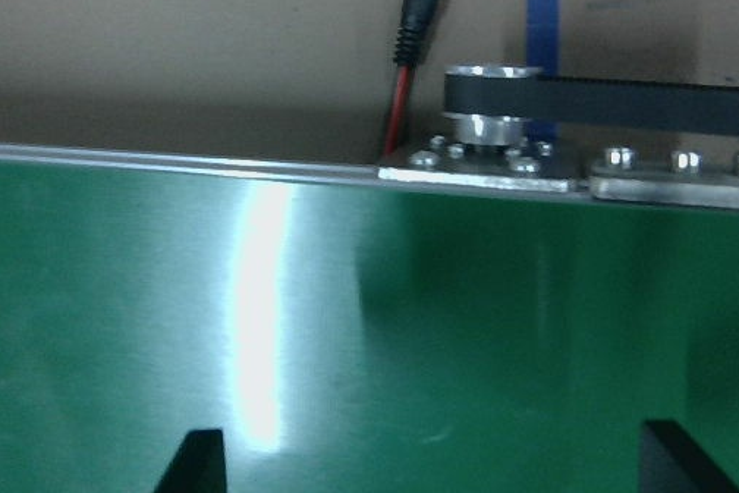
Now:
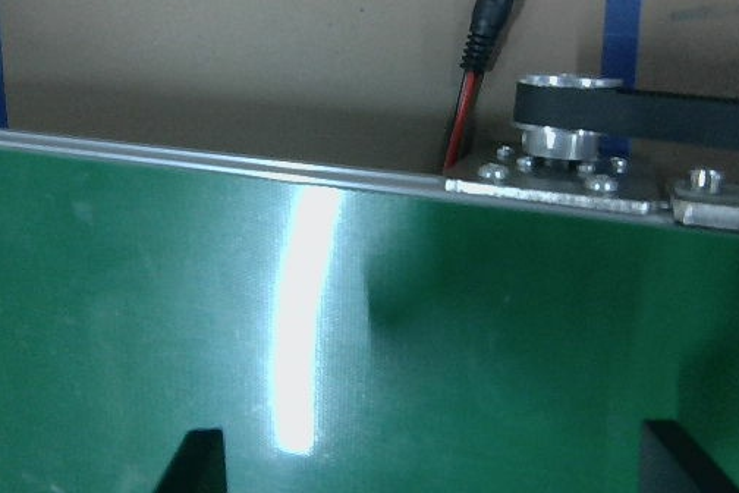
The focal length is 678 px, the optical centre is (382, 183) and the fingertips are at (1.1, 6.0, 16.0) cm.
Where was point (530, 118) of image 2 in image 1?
[458, 107]
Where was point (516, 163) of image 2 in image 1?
[448, 150]
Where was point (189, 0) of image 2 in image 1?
[124, 5]
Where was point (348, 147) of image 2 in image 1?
[287, 142]
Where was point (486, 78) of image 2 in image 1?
[418, 71]
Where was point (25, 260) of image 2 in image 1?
out of view
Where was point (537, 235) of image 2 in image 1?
[468, 216]
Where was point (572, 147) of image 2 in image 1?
[500, 133]
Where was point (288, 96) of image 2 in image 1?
[227, 95]
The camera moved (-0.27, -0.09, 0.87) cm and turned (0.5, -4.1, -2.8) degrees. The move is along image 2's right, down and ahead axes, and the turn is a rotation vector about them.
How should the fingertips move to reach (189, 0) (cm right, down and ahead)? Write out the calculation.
Same point in image 1: (124, 5)
Lens distortion: small
With the camera's turn undone = (124, 5) rotated by (-0.5, 4.1, 2.8) degrees = (187, 5)
Parallax in y = 5 - 0 = 5 px, too small to triangulate
Estimated depth ≈ 24.6 cm
Right of the camera = (x - centre x) * depth / focal length = (189 - 382) * 24.6 / 678 = -7.0 cm
Down from the camera = (y - centre y) * depth / focal length = (0 - 183) * 24.6 / 678 = -6.6 cm
From the fingertips = (right, down, depth) - fingertips = (-7.0, -6.6, 24.6) - (1.1, 6.0, 16.0) = (-8.1, -12.6, 8.6) cm
If I closed now, would that point be between the fingertips? no
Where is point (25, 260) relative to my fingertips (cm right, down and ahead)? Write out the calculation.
Same point in image 1: out of view, so can't triangulate
Estimated depth ≈ 20.2 cm
Right of the camera = (x - centre x) * depth / focal length = (25 - 382) * 20.2 / 678 = -10.6 cm
Down from the camera = (y - centre y) * depth / focal length = (260 - 183) * 20.2 / 678 = 2.3 cm
From the fingertips = (right, down, depth) - fingertips = (-10.6, 2.3, 20.2) - (1.1, 6.0, 16.0) = (-11.7, -3.7, 4.2) cm
If I closed now, would that point be between the fingertips? no
